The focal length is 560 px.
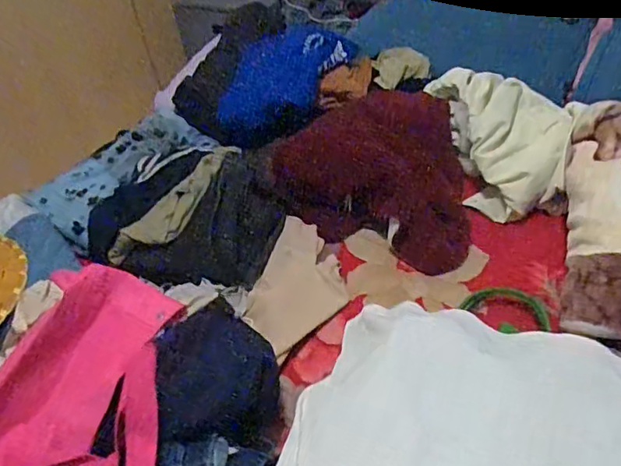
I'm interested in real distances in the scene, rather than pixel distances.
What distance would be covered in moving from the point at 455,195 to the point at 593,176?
0.979 feet

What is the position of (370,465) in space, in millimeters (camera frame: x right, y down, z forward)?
(69, 268, 641)

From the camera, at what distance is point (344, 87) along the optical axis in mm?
1325

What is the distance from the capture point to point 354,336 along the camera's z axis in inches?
32.31

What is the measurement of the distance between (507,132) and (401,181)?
0.242 metres

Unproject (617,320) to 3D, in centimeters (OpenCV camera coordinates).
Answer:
(45.9, 13.1, 83.0)

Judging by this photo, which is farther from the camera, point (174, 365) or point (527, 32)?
point (527, 32)

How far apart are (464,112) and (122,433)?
93.8cm

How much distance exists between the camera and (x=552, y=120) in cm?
117.4

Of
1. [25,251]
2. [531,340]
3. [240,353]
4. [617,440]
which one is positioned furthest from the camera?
[25,251]

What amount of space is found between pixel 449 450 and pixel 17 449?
20.51 inches

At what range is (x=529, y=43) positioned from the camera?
1512 mm

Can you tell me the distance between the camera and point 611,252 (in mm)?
873

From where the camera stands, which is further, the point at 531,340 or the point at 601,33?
the point at 601,33

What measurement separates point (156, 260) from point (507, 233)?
27.08 inches

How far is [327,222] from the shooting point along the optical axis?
3.733 feet

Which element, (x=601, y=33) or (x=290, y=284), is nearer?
(x=290, y=284)

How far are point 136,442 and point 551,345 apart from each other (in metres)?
0.533

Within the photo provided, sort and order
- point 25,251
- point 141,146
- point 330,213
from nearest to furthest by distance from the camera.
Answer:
1. point 25,251
2. point 330,213
3. point 141,146

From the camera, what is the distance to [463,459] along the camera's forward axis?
0.637 metres

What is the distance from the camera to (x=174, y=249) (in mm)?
1025

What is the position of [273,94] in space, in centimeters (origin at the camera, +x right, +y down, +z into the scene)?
(-8.4, -31.6, 126.7)

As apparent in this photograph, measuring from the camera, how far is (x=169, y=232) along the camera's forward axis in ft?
3.408
